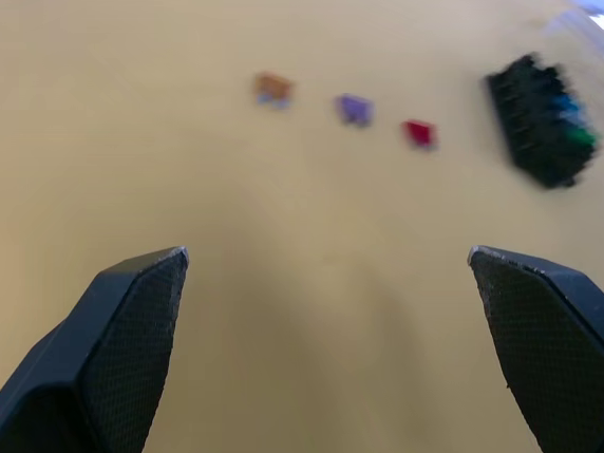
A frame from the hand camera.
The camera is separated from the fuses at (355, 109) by twenty-three centimetres.
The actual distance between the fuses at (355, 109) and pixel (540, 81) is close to fourteen centimetres.
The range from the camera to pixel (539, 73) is twenty-eight centimetres.
